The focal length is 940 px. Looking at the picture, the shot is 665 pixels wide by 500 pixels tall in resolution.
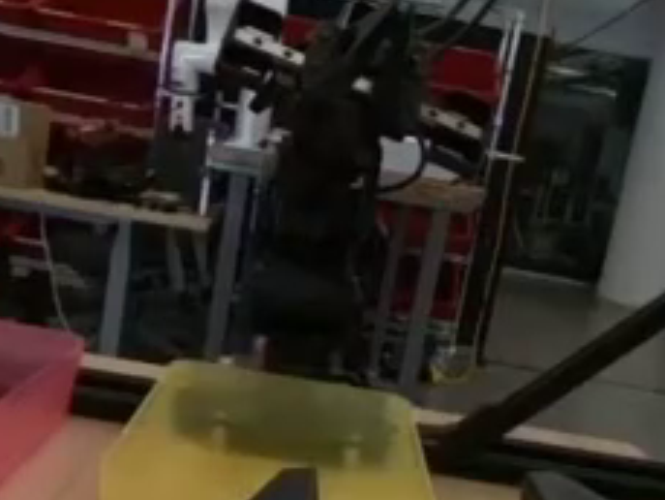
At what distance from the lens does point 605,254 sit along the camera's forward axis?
4.958m

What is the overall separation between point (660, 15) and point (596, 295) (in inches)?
57.45

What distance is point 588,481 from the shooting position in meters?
0.775

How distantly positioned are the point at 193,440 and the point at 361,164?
0.862 feet

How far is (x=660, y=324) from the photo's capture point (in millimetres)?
764

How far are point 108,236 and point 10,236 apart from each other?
36.8 cm

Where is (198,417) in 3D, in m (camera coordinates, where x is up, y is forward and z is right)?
(-0.132, 0.731, -0.104)

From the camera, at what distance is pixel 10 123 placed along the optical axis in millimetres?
2797

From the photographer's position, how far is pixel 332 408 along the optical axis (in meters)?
0.716

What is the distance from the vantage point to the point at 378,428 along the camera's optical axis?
2.300ft

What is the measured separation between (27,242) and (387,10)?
9.500 ft

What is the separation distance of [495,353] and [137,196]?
5.692 ft

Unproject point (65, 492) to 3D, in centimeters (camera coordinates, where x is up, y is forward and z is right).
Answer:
(-15.8, 60.2, -17.4)

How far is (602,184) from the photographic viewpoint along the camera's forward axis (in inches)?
194.95

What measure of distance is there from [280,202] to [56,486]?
0.253 meters

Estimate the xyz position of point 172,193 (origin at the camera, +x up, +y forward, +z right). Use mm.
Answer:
(170, 3011, -499)

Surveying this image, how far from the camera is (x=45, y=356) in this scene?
0.746m

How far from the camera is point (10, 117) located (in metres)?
2.795
